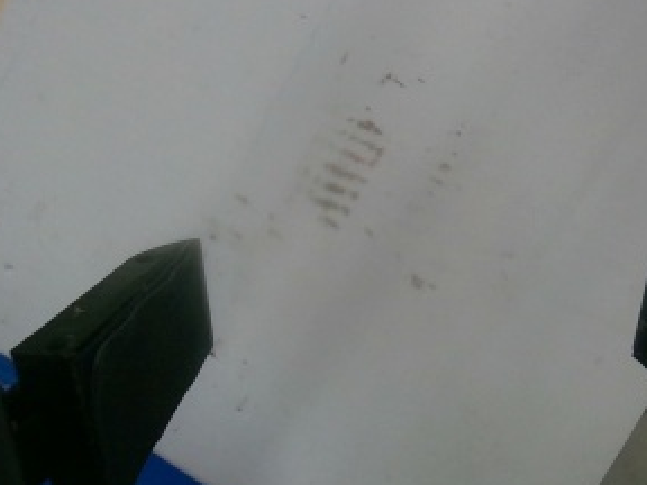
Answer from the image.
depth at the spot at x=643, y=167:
28.1 cm.
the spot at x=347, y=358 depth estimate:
31.6 cm.
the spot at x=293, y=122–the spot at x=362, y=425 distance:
20.2 cm.
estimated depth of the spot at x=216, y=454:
33.2 cm.
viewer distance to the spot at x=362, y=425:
31.4 cm.
